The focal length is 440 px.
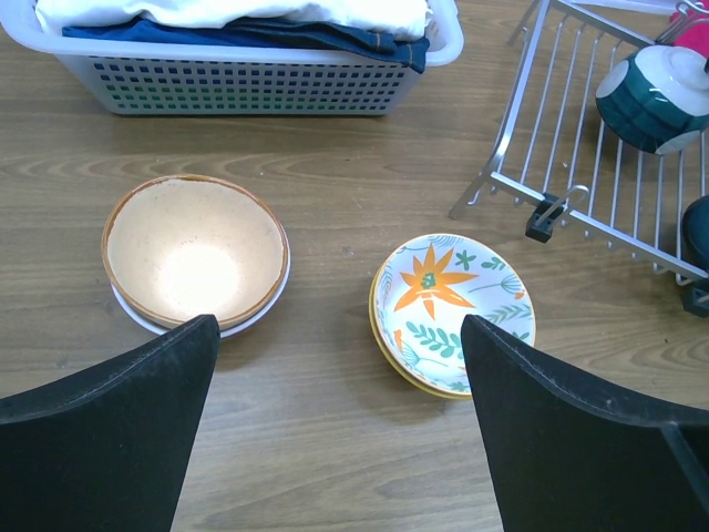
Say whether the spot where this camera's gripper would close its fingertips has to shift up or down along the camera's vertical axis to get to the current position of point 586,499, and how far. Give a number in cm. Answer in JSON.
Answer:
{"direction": "down", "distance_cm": 1.9}

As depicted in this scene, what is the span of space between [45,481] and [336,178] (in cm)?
36.7

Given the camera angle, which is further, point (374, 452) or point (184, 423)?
point (374, 452)

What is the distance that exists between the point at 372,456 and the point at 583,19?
530 millimetres

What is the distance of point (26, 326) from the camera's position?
309 mm

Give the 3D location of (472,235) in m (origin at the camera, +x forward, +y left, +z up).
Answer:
(0.416, -0.110, 0.034)

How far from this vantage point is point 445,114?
1.565 feet

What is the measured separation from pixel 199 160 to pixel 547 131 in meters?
0.383

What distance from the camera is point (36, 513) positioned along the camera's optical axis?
6.9 cm

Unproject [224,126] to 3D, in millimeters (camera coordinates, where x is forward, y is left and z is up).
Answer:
(414, 128, 138)

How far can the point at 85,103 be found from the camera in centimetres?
39.6

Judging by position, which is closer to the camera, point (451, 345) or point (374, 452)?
point (374, 452)

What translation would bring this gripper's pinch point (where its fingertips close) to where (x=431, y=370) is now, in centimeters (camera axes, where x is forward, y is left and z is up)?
(17.5, -6.2, -5.5)

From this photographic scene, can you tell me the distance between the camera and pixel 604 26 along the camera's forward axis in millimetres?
496

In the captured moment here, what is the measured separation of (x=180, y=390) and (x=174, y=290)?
21.2cm

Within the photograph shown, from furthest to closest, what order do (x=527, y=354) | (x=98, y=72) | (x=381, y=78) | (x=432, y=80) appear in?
(x=432, y=80)
(x=381, y=78)
(x=98, y=72)
(x=527, y=354)

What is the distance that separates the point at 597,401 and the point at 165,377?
9.7cm

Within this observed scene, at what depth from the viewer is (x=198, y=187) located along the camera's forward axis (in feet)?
0.995

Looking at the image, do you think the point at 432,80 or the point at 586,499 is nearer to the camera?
the point at 586,499

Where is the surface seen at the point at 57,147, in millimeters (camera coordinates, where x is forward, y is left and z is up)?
(372, 261, 107)

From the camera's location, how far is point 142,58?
30.4 centimetres

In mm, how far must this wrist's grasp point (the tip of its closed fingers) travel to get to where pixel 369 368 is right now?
203

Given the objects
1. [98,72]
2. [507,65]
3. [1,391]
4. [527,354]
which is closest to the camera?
[527,354]

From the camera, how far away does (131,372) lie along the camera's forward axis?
0.309 ft

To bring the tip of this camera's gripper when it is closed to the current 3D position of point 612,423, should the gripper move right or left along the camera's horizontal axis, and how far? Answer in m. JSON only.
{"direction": "right", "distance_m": 0.044}

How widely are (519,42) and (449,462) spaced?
0.519 metres

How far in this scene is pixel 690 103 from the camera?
41.0 centimetres
